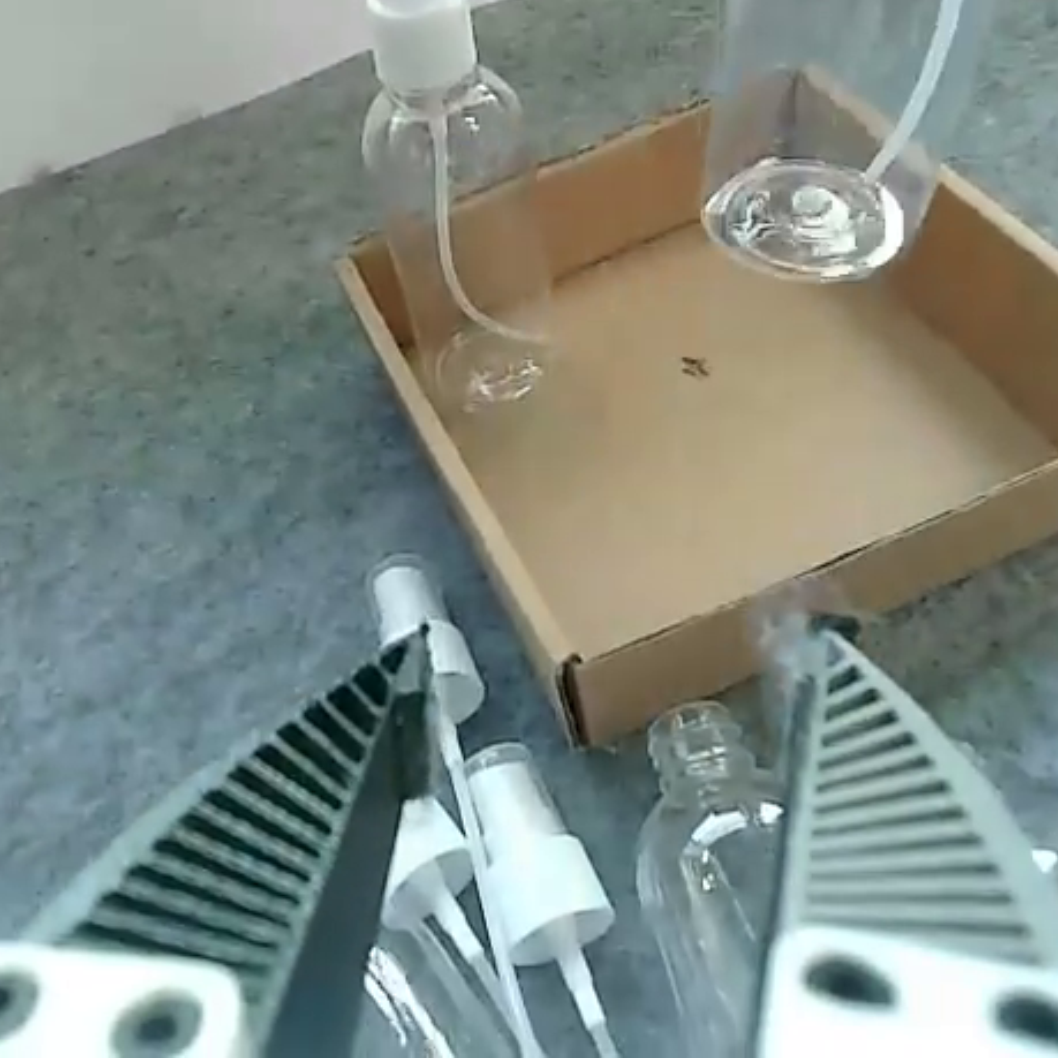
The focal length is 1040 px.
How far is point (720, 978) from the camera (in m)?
0.206
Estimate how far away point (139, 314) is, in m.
0.366
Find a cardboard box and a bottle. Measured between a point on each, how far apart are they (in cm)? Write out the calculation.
Cardboard box: at (741, 434), depth ≈ 28.4 cm
Bottle: at (448, 160), depth ≈ 24.6 cm
Offset in the image plane ≈ 10.1 cm
Depth offset = 28.4 - 24.6 = 3.8 cm
Straight-line distance = √(offset in the image plane² + depth offset²) = √(10.1² + 3.8²) = 10.8 cm
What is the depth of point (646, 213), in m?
0.325
